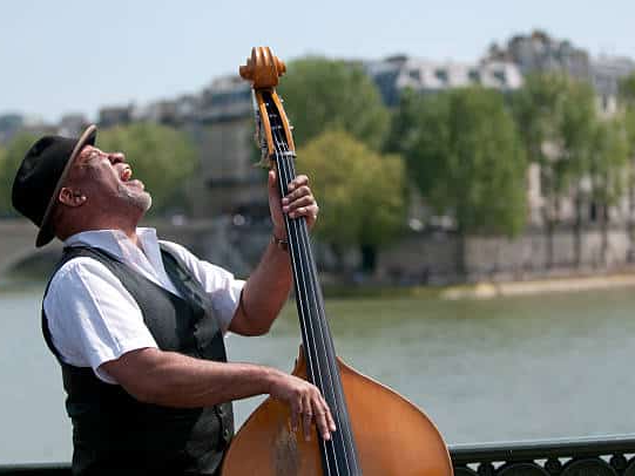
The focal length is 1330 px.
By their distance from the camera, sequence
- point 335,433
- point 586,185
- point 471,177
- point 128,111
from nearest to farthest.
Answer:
point 335,433, point 471,177, point 586,185, point 128,111

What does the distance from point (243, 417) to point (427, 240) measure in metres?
28.0

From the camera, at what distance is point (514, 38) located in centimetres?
5650

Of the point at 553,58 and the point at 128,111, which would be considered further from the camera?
the point at 128,111

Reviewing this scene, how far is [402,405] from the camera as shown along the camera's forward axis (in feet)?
7.35

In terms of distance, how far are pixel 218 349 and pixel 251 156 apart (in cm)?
4652

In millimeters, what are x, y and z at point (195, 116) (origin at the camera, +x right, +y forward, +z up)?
(-5686, 62169, 5659)

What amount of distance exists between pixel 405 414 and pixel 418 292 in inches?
1321

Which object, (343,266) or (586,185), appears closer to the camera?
(343,266)

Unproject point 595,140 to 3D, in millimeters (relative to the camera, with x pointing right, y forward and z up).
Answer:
(8572, 41031, 3020)

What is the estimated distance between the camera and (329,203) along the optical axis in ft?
119

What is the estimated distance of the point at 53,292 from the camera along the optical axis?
2.23 m

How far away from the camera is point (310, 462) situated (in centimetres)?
220

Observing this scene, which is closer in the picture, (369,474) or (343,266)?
(369,474)

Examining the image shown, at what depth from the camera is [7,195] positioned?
177 ft

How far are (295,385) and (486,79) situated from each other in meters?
50.1

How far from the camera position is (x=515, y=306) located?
1261 inches

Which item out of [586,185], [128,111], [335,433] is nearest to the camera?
[335,433]

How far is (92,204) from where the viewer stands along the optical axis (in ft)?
7.81

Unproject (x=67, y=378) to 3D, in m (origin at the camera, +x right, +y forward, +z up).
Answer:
(-0.43, 2.28, -0.24)

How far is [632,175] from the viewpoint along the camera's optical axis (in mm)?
44048

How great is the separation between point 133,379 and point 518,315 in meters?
27.4

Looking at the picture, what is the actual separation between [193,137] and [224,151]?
4.14m
